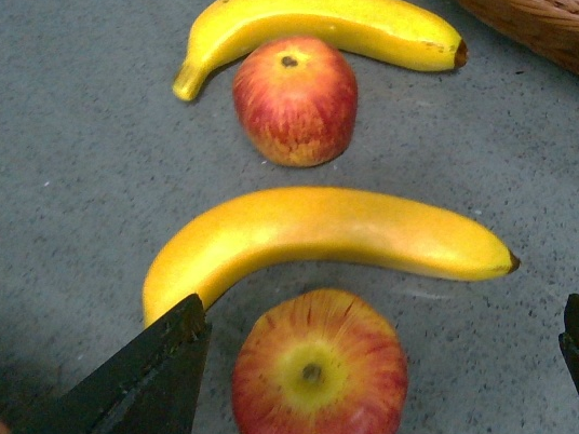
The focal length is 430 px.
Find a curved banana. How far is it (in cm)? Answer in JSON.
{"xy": [265, 228], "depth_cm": 21.4}
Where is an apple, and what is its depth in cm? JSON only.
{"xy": [320, 371], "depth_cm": 15.6}
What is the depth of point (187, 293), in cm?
20.8
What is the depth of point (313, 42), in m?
0.23
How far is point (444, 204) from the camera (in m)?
0.26
